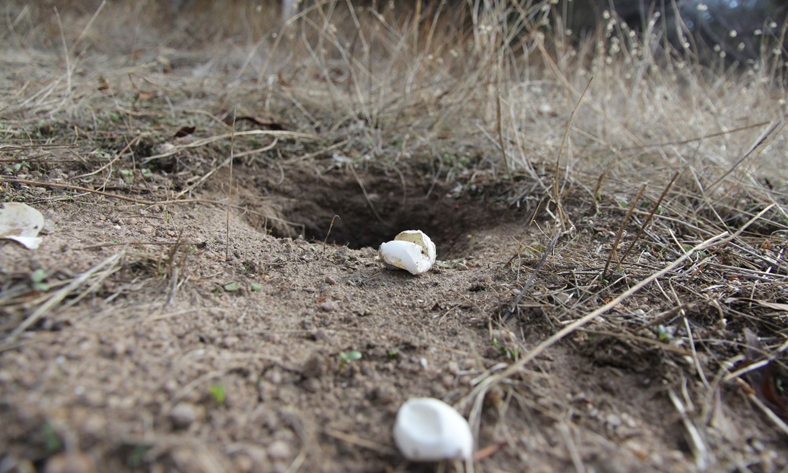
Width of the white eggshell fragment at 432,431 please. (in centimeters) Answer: 2.4cm
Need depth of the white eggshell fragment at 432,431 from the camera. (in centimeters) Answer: 21.1cm
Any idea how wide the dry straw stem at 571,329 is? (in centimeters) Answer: 0.3cm
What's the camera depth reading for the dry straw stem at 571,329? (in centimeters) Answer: 26.5cm
